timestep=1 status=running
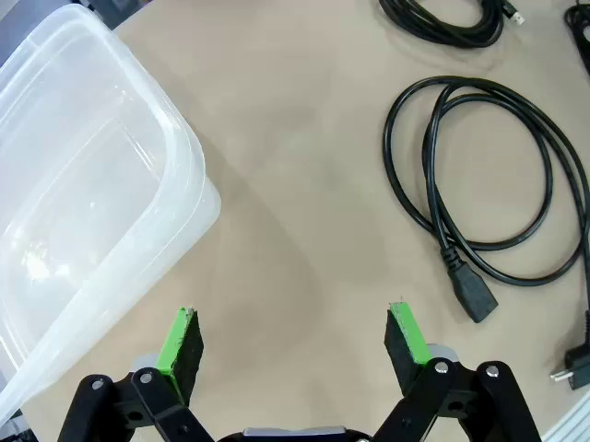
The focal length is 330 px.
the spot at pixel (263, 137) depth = 257 millimetres
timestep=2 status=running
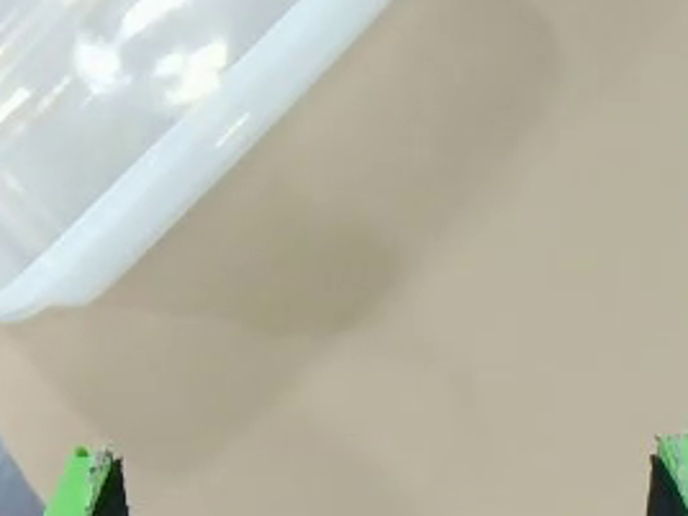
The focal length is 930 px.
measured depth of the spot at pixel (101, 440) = 500 millimetres
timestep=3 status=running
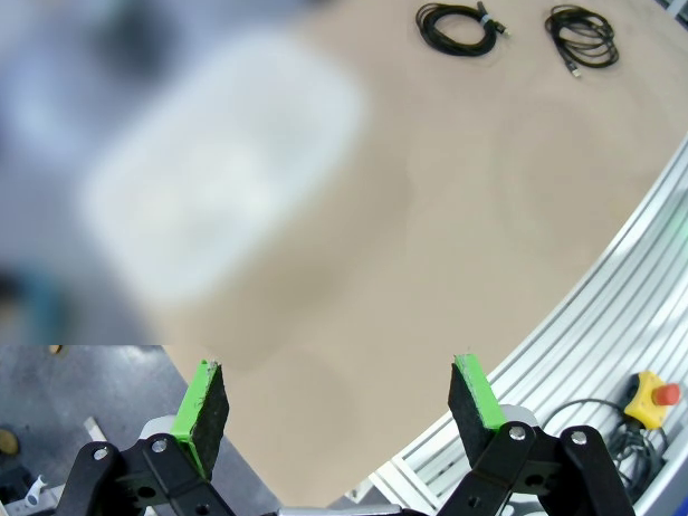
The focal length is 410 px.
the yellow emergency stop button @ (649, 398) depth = 503 millimetres
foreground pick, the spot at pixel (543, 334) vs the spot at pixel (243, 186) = The spot at pixel (243, 186)
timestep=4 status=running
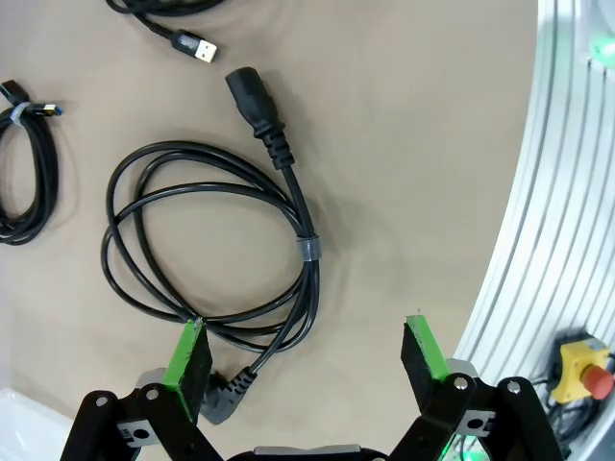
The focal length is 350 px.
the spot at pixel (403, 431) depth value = 266 millimetres
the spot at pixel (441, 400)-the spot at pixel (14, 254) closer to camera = The spot at pixel (441, 400)
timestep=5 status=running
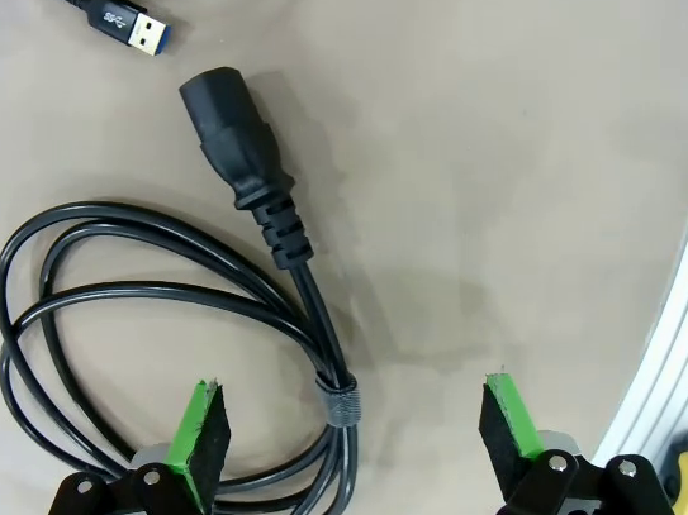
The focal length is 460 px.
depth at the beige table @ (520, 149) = 146 millimetres
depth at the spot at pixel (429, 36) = 137 millimetres
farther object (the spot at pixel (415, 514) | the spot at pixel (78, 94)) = The spot at pixel (415, 514)
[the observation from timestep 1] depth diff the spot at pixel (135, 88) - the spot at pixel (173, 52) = -132 millimetres
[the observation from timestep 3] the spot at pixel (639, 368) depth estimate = 574 millimetres
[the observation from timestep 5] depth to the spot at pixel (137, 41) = 132 millimetres
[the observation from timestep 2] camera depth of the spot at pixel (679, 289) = 475 millimetres
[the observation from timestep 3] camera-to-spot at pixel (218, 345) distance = 488 millimetres
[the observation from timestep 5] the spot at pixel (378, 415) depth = 175 millimetres
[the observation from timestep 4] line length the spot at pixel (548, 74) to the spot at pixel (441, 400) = 401 millimetres
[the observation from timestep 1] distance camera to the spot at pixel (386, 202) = 241 millimetres
